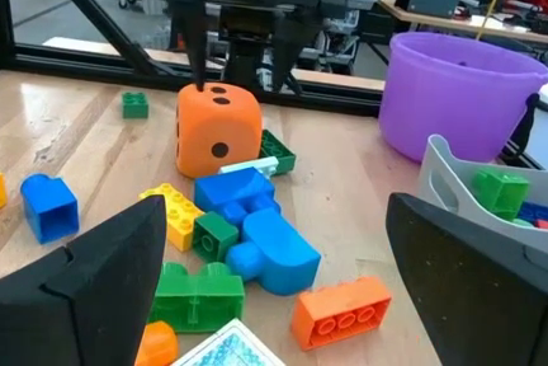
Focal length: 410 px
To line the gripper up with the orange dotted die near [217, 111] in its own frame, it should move 1.1 inches to the left and 2.2 inches down.
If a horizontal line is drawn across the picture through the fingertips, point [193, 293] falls below it.
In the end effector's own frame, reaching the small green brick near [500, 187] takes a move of 8.9 inches to the right, 4.4 inches down and 9.0 inches forward.
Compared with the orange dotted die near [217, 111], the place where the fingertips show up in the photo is lower.
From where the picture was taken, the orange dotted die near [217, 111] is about 15.3 inches away.
